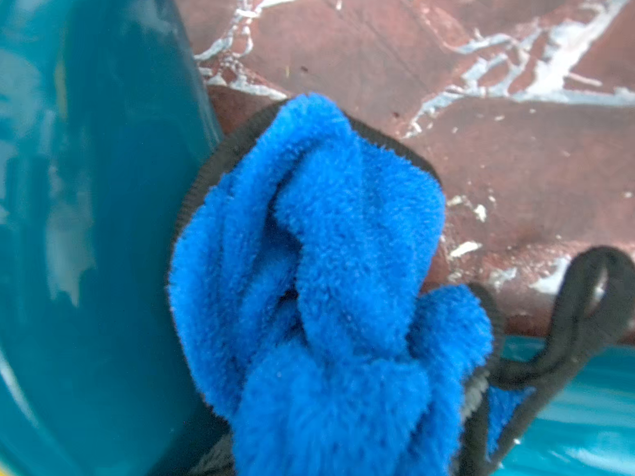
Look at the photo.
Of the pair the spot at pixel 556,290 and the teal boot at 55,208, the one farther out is the spot at pixel 556,290.
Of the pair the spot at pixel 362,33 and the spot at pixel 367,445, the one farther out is the spot at pixel 362,33.
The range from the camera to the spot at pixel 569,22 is 9 cm.
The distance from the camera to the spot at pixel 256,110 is 11 cm.
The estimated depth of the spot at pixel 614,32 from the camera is 9 cm.
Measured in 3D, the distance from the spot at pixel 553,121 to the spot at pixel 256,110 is 11 cm.
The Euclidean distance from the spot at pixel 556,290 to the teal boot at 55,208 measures 15 cm.
